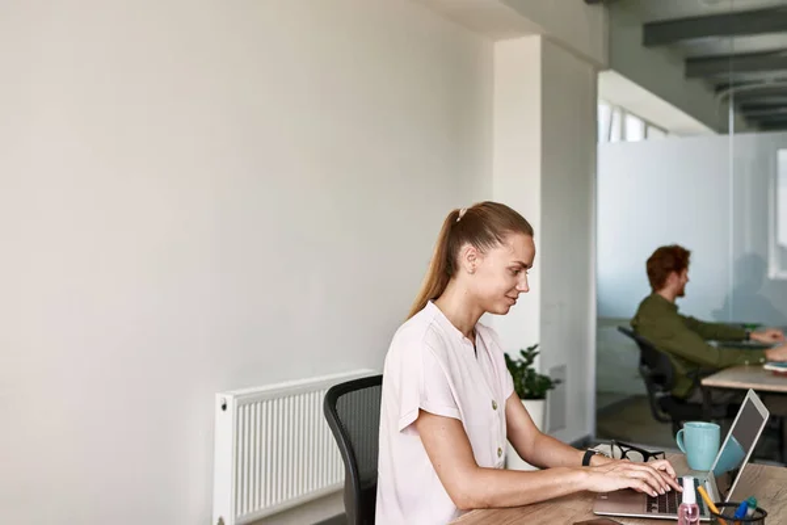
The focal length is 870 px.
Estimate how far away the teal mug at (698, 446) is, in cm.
214.8
